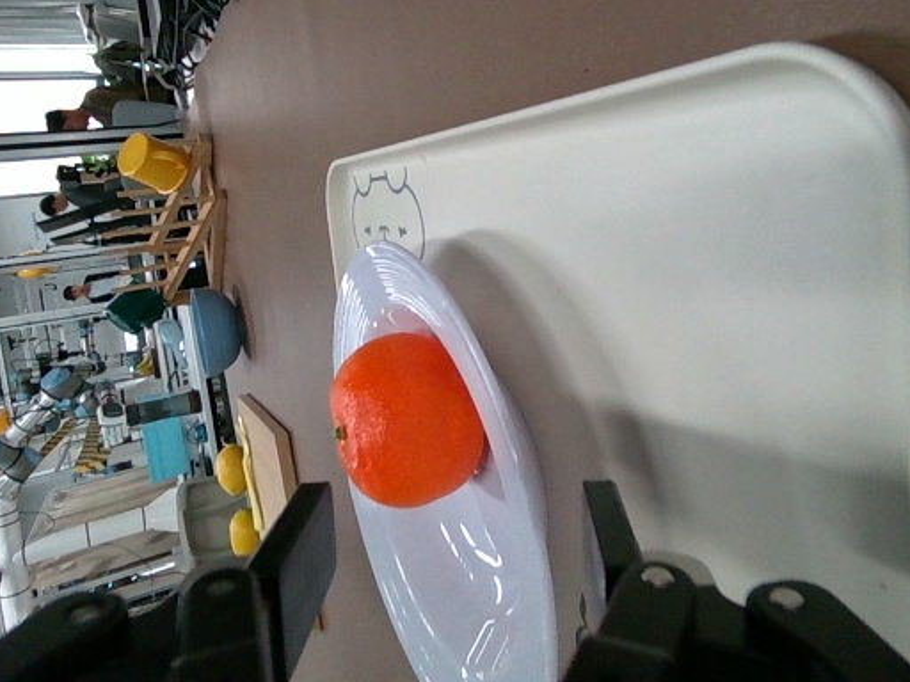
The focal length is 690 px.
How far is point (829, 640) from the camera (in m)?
0.095
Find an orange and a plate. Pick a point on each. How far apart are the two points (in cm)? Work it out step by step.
Orange: at (406, 420), depth ≈ 26.6 cm
Plate: at (462, 594), depth ≈ 34.5 cm
Difference across the image ≈ 10.8 cm
Depth difference = 34.5 - 26.6 = 7.9 cm
Straight-line distance = √(difference across the image² + depth difference²) = √(10.8² + 7.9²) = 13.4 cm
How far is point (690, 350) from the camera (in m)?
0.189
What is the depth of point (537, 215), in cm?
24.9
